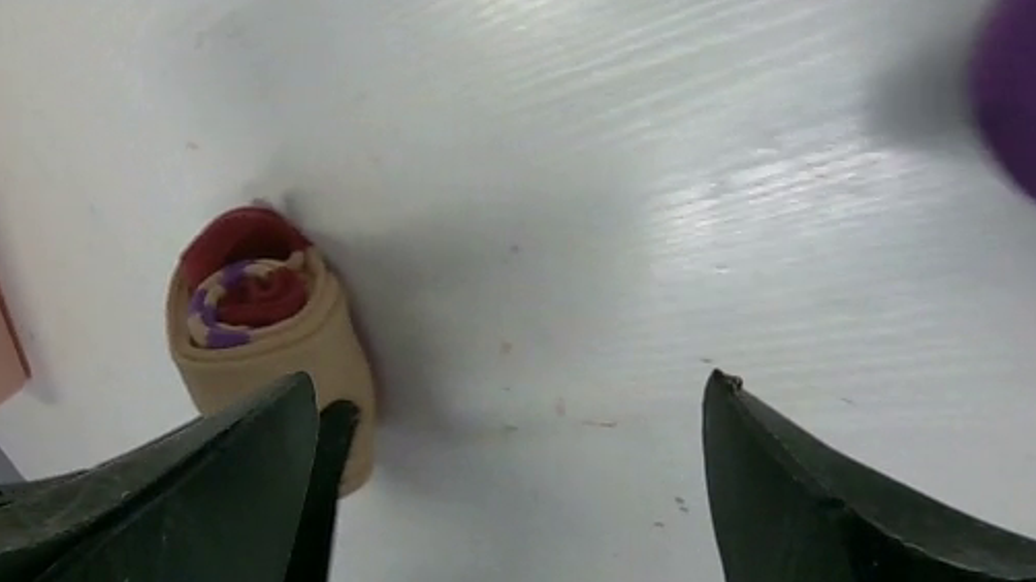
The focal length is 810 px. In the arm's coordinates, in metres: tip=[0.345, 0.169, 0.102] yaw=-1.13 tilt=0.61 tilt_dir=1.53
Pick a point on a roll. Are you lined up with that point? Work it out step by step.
Roll: at (261, 333)
Spot straight below the gripper: (696, 204)
Error right in the image ~ -0.128 m
Error up in the image ~ -0.063 m
Image right, in the arm's axes = (cos(yaw), sin(yaw)) = (cos(-1.13), sin(-1.13)) = (0.427, -0.904)
Image up, in the arm's axes = (-sin(yaw), cos(yaw)) = (0.904, 0.427)
Move = error right * image right + error up * image up = -0.128 * (0.427, -0.904) + (-0.063) * (0.904, 0.427) = (-0.112, 0.089) m
Goal = tip + move = (0.345, 0.169) + (-0.112, 0.089) = (0.233, 0.258) m
Length of the move = sqrt((-0.112)**2 + 0.089**2) = 0.143 m
Lined up (within 0.02 m)? 0.143 >= 0.02, so no
